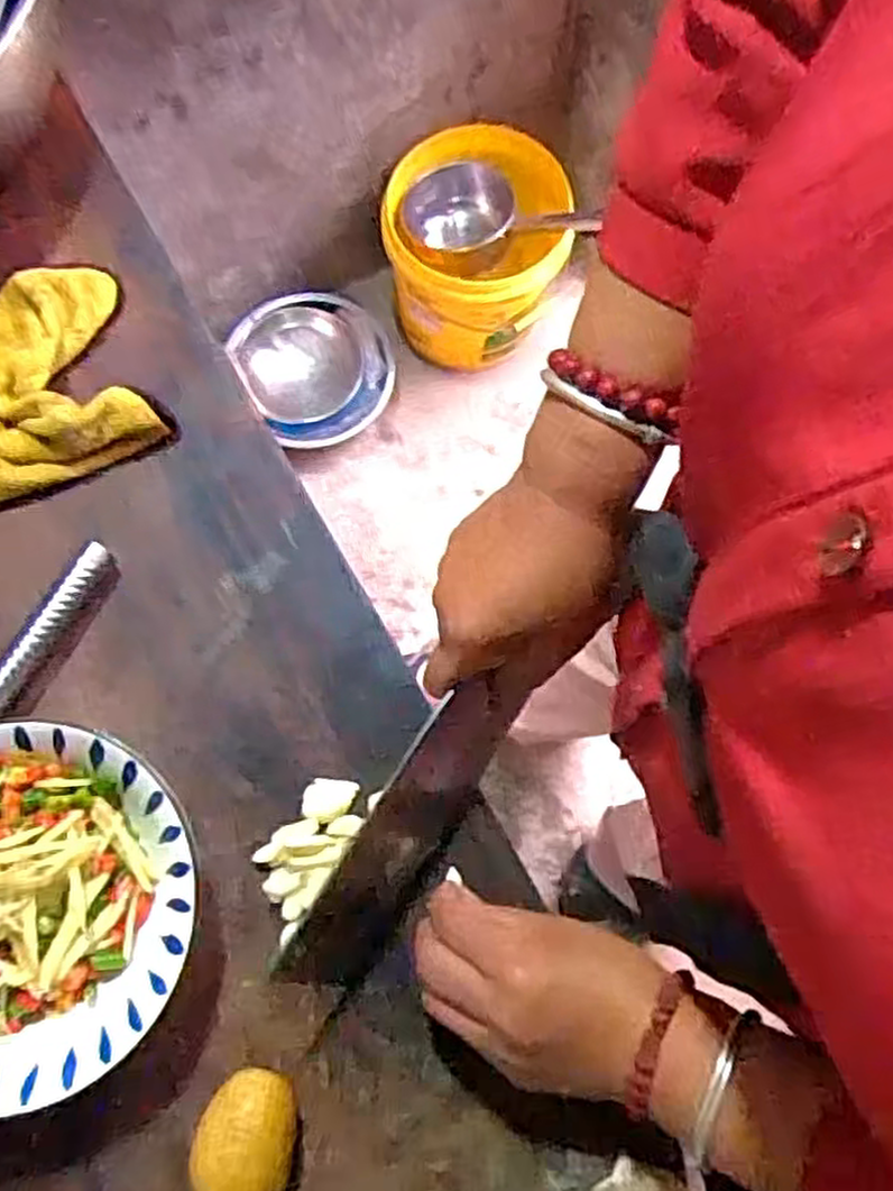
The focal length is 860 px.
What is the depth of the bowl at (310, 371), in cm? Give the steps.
Edge pixels: (273, 299), (351, 440)
Actual size ≈ 25.2 cm
Size in the image = sqrt((351 - 273)^2 + (440 - 299)^2) = 161 px
Distance = focal length * actual size / size in the image = 860 * 25.2 / 161 = 134.6 cm
